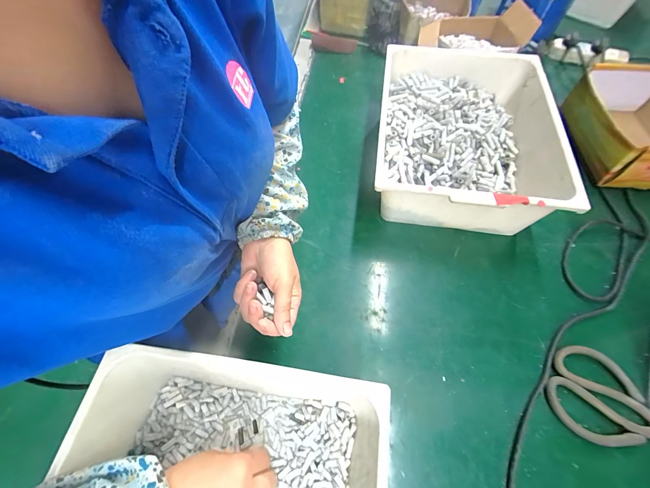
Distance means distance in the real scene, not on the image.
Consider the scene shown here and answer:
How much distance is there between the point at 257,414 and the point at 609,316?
0.512 meters

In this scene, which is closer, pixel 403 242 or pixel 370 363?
pixel 370 363

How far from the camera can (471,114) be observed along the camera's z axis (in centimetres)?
54.0

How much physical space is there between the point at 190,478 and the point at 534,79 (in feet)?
2.524

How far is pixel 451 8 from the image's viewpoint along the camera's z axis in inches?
28.08

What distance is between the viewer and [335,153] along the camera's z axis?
23.29 inches

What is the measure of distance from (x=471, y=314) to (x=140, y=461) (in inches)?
16.61

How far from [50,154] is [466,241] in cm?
51.2

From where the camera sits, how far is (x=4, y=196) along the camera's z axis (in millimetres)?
118

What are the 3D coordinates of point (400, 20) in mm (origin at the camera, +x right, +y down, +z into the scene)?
(183, -543, 703)

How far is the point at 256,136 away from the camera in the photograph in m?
0.234

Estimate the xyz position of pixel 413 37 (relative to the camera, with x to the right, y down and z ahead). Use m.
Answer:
(0.202, -0.469, 0.658)

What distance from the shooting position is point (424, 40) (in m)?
0.613

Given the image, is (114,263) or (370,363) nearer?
(114,263)

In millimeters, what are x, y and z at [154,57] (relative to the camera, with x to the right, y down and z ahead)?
(-84, -92, 143)

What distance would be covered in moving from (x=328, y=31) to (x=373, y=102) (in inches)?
12.59

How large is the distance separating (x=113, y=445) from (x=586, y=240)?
0.677 m

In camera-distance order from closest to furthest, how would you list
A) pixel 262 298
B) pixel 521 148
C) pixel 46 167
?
pixel 46 167 → pixel 262 298 → pixel 521 148

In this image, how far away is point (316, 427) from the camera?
1.115ft

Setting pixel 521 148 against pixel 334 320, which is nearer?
pixel 334 320

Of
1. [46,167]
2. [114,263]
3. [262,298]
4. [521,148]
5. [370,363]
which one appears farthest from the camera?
[521,148]

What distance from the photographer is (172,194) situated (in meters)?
0.189

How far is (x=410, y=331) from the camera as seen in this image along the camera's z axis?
1.377 ft
